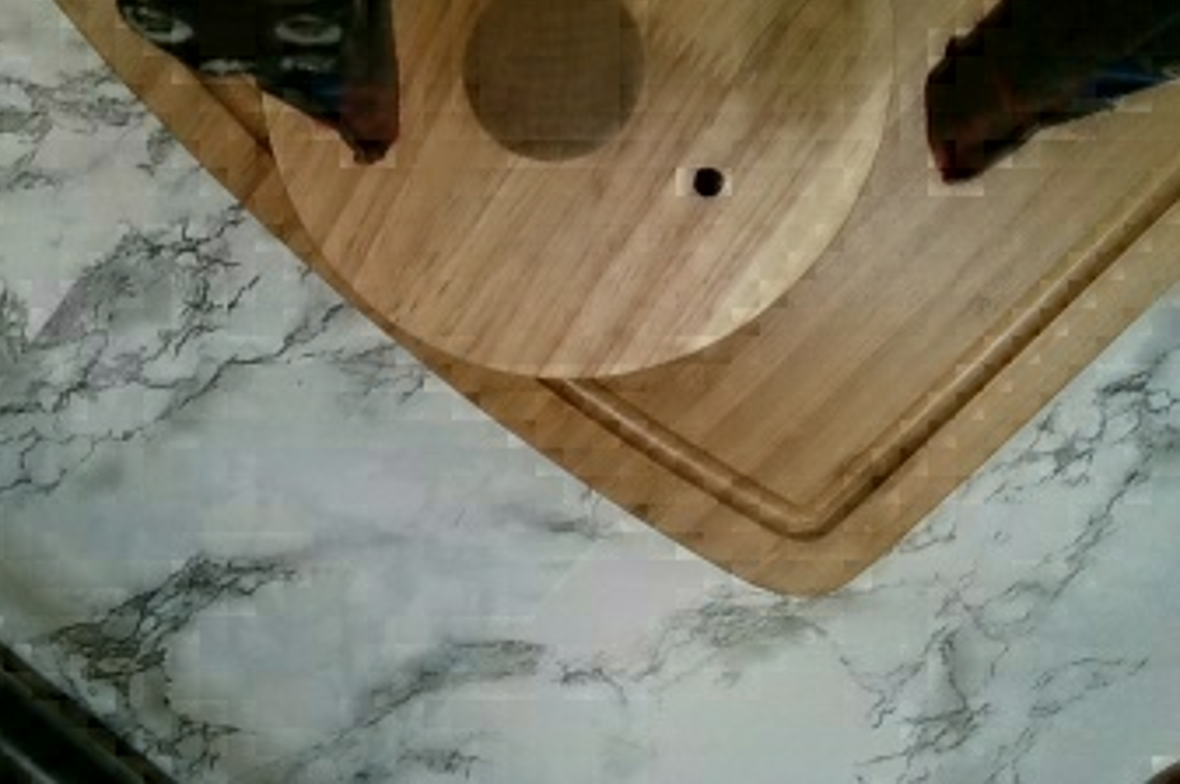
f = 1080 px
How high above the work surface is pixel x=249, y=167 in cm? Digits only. 1.7
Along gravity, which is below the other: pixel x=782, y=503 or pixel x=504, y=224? pixel x=782, y=503
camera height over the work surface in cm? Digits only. 29.4
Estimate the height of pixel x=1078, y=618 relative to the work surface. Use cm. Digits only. 0.0
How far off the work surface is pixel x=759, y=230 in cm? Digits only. 4.7
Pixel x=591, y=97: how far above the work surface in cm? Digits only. 11.0
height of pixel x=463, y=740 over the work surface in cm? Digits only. 0.0
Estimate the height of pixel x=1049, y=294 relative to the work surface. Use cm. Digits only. 1.8
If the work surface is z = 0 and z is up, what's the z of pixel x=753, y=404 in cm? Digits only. 1.9
